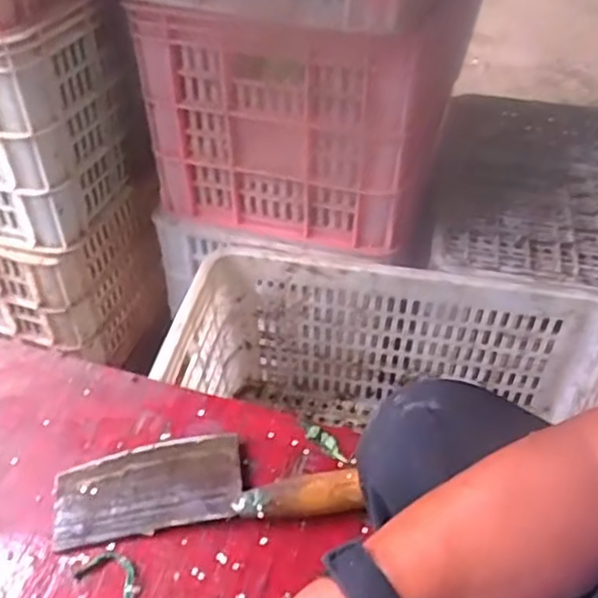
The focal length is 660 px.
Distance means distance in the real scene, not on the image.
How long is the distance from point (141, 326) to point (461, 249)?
0.54 metres

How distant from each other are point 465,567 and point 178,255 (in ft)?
2.21

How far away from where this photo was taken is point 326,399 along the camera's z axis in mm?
1009

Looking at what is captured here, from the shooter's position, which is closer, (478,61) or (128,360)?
(128,360)

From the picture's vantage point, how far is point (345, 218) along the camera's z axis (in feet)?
2.73

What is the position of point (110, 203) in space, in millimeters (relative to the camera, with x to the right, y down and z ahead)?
(-257, -131, 902)

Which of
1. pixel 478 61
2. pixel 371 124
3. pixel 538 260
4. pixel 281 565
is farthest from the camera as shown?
pixel 478 61

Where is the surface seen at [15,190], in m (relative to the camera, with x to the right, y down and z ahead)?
(-0.337, -0.129, 0.781)

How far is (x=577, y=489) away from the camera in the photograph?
0.34 meters

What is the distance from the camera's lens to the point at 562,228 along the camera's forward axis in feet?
2.96

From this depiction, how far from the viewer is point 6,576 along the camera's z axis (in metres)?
0.49

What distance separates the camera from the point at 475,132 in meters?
1.10

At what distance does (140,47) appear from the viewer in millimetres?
736

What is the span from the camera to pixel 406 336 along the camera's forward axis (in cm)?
90.6

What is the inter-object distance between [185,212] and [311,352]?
10.61 inches

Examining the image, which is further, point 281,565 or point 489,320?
point 489,320

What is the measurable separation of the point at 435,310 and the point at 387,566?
1.854 feet

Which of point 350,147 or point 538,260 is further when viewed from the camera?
point 538,260

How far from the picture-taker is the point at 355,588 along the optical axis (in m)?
0.32

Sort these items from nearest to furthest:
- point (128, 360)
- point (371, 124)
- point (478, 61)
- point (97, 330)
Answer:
1. point (371, 124)
2. point (97, 330)
3. point (128, 360)
4. point (478, 61)

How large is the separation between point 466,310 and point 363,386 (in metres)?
0.21

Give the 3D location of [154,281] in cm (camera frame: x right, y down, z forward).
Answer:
(-24.0, -2.9, 109.8)

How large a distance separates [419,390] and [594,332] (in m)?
0.47
